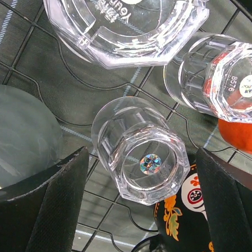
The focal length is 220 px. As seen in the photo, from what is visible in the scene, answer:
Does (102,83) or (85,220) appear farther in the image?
(85,220)

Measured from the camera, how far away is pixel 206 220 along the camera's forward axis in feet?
0.501

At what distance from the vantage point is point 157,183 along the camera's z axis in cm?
13.5

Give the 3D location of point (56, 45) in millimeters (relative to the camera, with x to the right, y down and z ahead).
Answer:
(-57, -66, 185)

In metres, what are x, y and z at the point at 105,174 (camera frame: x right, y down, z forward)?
(-0.021, 0.050, 0.231)

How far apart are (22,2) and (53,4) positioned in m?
0.115

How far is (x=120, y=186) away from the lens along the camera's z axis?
5.11 inches

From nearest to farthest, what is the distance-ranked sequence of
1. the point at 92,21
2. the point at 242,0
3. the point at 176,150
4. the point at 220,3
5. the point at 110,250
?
the point at 92,21 < the point at 176,150 < the point at 242,0 < the point at 220,3 < the point at 110,250

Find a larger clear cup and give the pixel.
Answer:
(124,18)

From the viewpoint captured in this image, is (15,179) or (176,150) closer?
(15,179)

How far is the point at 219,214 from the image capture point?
10.0 cm

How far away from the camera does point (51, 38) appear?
18.3 cm

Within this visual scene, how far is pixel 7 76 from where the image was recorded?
0.187m

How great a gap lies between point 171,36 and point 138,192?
3.54 inches

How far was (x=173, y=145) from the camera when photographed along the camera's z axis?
5.11 inches

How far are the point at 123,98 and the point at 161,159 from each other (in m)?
0.090

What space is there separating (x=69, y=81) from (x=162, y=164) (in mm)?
114

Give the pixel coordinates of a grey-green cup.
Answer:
(6, 135)

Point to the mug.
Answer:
[191, 225]

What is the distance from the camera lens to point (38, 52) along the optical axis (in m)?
0.185

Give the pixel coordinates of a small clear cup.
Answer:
[141, 158]
